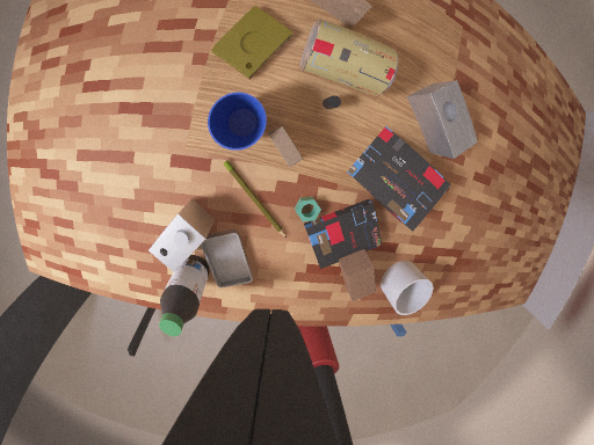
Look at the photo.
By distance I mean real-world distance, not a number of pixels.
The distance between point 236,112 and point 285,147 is 9.6 cm.
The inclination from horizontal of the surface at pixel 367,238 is 0°.
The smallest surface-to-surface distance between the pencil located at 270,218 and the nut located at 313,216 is 3.3 cm.
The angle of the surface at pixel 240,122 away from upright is 90°.
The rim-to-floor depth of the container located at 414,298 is 6.0 cm.
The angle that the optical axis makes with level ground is 67°.
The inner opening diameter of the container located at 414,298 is 7.6 cm.
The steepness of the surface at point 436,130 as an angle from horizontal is 90°.
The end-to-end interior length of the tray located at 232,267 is 8.6 cm.
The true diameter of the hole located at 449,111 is 3.0 cm.
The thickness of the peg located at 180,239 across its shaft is 2.0 cm.
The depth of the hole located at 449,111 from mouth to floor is 1.4 cm.
